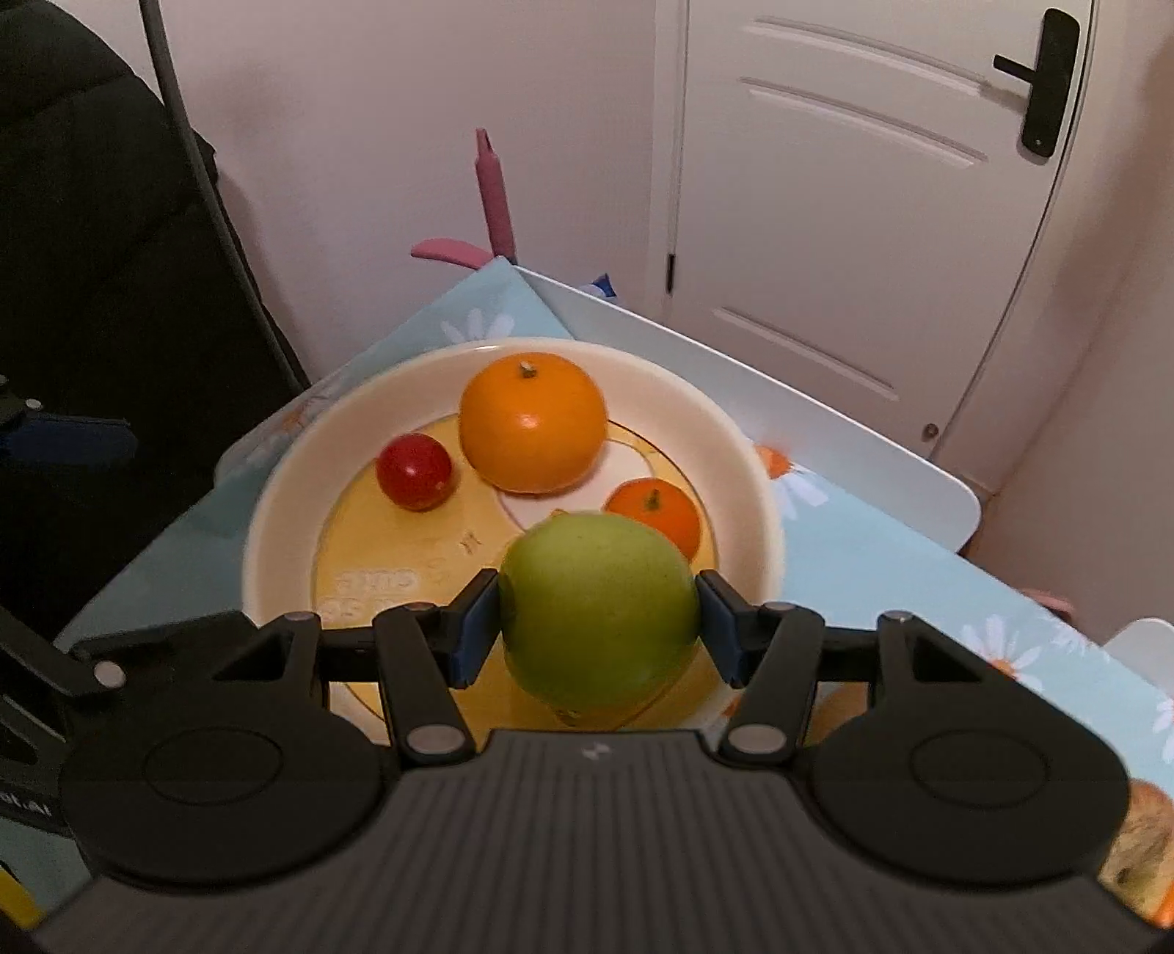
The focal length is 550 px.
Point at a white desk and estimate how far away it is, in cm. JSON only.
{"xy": [844, 456], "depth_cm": 22.2}
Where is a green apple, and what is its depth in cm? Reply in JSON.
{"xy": [599, 610], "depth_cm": 11.3}
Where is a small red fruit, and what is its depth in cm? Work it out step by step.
Position in the image: (415, 472)
Endpoints: (388, 444), (445, 501)
Apparent size = √((445 − 388)² + (501 − 444)²) = 81 px
Actual size ≈ 3.3 cm
Depth = focal length × actual size ÷ apparent size = 550 × 3.3 ÷ 81 = 22.4 cm
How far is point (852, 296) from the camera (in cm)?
102.4
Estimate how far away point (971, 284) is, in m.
0.820
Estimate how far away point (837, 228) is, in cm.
95.1
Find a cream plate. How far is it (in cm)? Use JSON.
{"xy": [742, 470], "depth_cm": 20.4}
